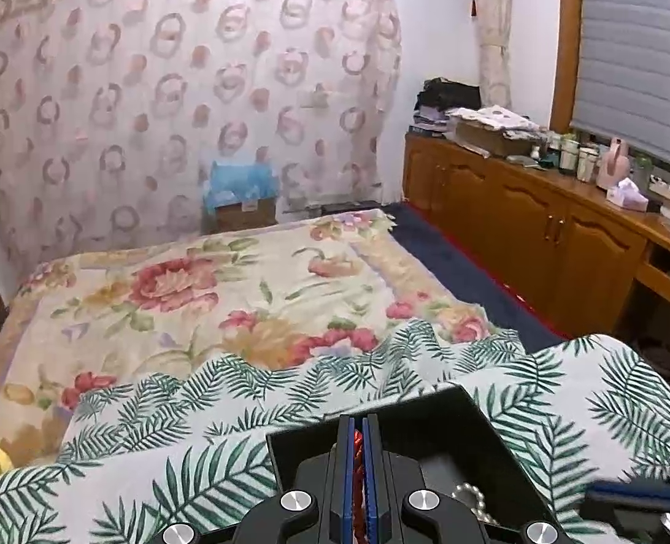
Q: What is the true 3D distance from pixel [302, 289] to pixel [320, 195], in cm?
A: Approximately 120.4 centimetres.
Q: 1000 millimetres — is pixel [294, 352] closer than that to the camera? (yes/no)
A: Yes
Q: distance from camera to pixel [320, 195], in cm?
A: 209.0 centimetres, roughly.
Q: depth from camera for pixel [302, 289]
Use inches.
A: Roughly 38.7 inches.
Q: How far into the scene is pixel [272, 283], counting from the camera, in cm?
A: The depth is 102.2 centimetres.
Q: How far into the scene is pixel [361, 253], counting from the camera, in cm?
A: The depth is 116.9 centimetres.
